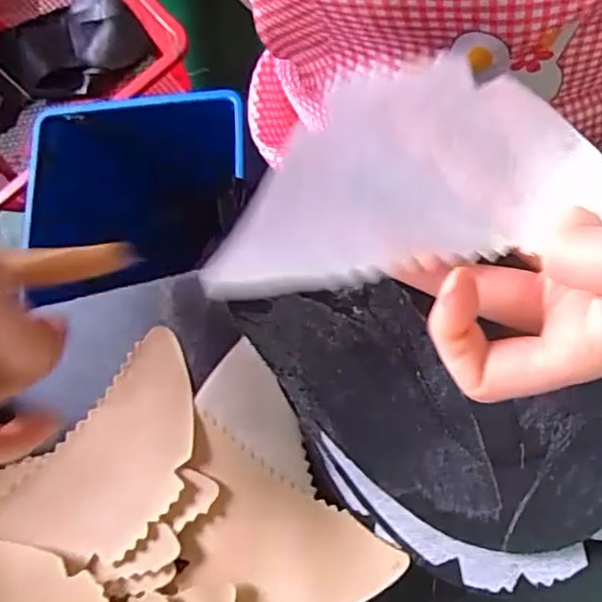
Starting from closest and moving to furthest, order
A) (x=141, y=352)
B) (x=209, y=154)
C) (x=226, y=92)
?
1. (x=141, y=352)
2. (x=226, y=92)
3. (x=209, y=154)

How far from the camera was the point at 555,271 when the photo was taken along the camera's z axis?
0.162m

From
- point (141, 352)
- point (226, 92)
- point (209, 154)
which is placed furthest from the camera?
point (209, 154)

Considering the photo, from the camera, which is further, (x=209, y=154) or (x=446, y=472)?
(x=209, y=154)

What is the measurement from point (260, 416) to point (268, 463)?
2.6 cm

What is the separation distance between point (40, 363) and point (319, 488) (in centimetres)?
14.2

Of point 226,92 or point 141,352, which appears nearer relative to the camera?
point 141,352

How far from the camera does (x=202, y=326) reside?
36.3 centimetres

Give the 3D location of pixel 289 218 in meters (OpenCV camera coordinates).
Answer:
(-0.001, -0.029, 0.215)

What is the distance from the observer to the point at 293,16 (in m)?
0.262

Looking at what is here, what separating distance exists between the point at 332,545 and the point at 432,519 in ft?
0.234

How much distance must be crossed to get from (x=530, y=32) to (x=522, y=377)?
5.48 inches

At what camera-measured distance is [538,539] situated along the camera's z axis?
0.221m

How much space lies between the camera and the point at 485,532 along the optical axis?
0.761 ft

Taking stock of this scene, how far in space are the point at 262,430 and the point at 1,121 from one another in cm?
92.2

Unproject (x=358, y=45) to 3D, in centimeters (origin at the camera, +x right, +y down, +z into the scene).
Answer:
(3.0, -11.7, 27.4)

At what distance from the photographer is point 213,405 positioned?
347 mm

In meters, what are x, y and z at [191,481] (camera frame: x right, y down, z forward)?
(-0.051, 0.095, 0.333)

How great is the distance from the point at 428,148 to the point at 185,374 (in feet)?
0.695

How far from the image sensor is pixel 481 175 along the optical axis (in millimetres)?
199

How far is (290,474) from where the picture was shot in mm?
322

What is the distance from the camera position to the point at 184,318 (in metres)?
0.368

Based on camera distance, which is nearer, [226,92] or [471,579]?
[471,579]
